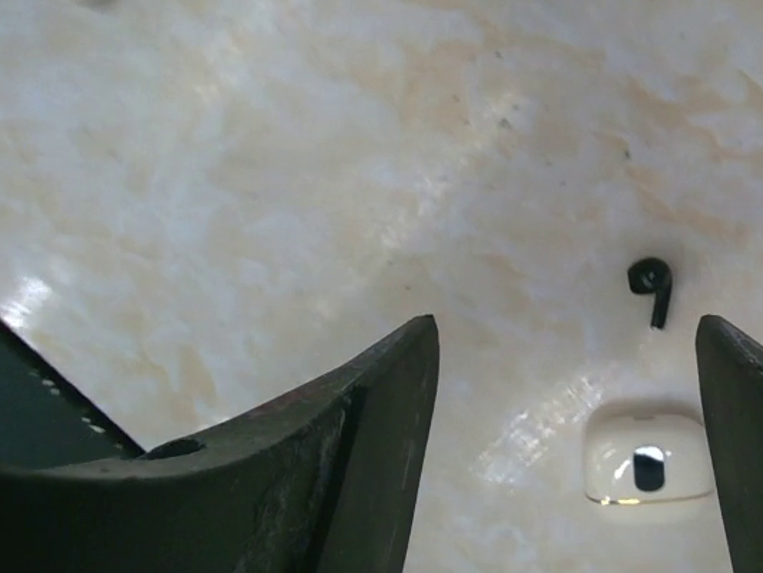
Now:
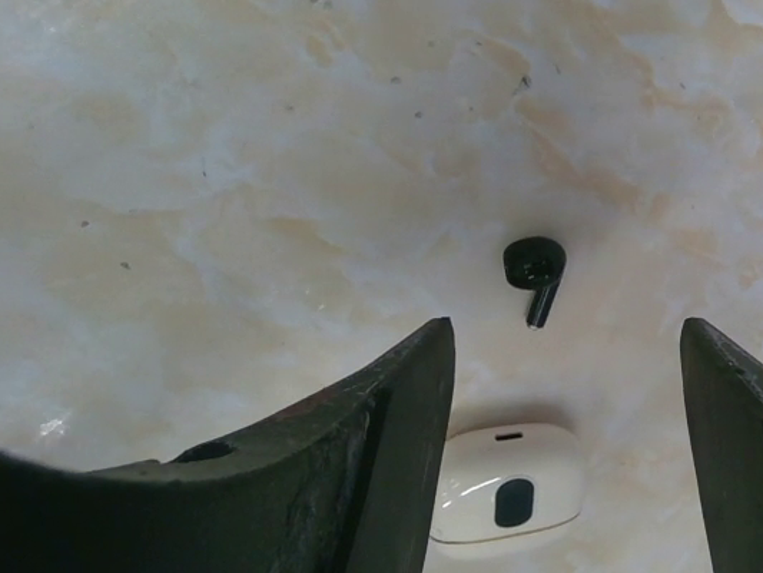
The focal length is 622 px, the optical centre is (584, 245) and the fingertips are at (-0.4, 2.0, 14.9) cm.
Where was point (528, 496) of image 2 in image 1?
[660, 466]
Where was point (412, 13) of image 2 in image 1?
[555, 124]
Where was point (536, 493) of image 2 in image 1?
[666, 464]
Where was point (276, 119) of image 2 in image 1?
[484, 194]
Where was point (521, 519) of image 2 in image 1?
[657, 485]
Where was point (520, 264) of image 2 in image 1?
[637, 276]
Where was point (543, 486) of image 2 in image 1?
[672, 458]
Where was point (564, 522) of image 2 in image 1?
[699, 490]
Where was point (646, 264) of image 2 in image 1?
[740, 278]
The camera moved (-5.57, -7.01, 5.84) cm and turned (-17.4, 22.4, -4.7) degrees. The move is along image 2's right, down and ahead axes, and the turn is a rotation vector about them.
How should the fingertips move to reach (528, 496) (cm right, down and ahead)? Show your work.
In image 1: (660, 466)
Lens distortion: small
Corrected for the turn = (660, 466) rotated by (17.4, -22.4, 4.7) degrees = (403, 266)
Parallax in y = 266 - 496 = -230 px
Pixels from centre = 266 - 245 = 21 px
Depth = (focal length · move down - pixels from centre · move ahead) / parallax = (622 · (-7.01) - 21 · 5.84) / (-230) = (-4360.22 - 122.64) / (-230) = -4482.86 / (-230) = 19.5 cm
Right of the camera = (x - centre x) · depth / focal length = (528 - 584) · 19.5 / 622 = -1.8 cm
Down from the camera = (y - centre y) · depth / focal length = (496 - 245) · 19.5 / 622 = 7.9 cm
From the fingertips = (right, down, depth) - fingertips = (-1.8, 7.9, 19.5) - (-0.4, 2.0, 14.9) = (-1.4, 5.9, 4.6) cm
Between the fingers? no
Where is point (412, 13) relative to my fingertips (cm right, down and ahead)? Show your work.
In image 1: (555, 124)
Lens distortion: small
Corrected for the turn = (555, 124) rotated by (17.4, -22.4, 4.7) degrees = (292, -134)
Parallax in y = -134 - 13 = -147 px
Pixels from centre = -134 - 245 = -379 px
Depth = (focal length · move down - pixels from centre · move ahead) / parallax = (622 · (-7.01) - (-379) · 5.84) / (-147) = (-4360.22 - (-2213.36)) / (-147) = -2146.86 / (-147) = 14.6 cm
Right of the camera = (x - centre x) · depth / focal length = (412 - 584) · 14.6 / 622 = -4.0 cm
Down from the camera = (y - centre y) · depth / focal length = (13 - 245) · 14.6 / 622 = -5.4 cm
From the fingertips = (right, down, depth) - fingertips = (-4.0, -5.4, 14.6) - (-0.4, 2.0, 14.9) = (-3.6, -7.4, -0.3) cm
Between the fingers? no
